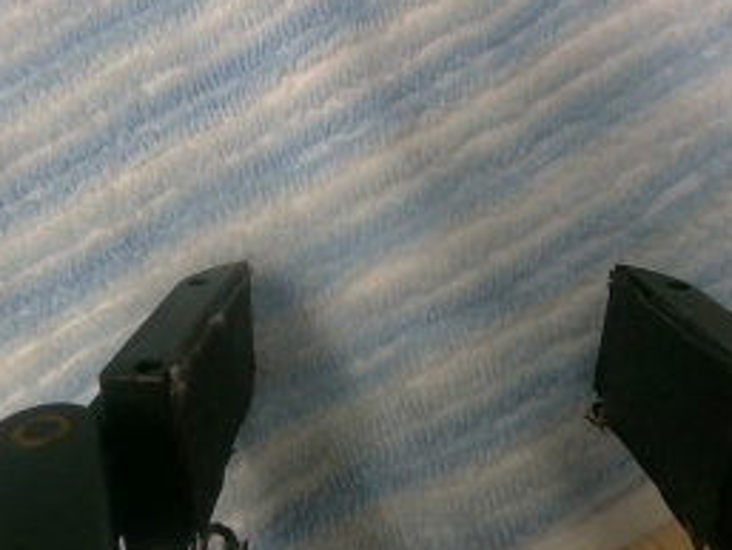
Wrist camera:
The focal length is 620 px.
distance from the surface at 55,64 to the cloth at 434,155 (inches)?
2.9 inches
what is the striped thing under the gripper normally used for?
drying or wiping things
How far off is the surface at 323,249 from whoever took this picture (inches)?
4.5 inches
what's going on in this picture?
two dark gripper jaws are open above a striped blue and white fabric that fills most of the view.
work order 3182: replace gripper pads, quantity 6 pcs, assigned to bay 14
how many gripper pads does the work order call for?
it calls for 6 pcs.
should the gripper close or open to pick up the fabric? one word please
close
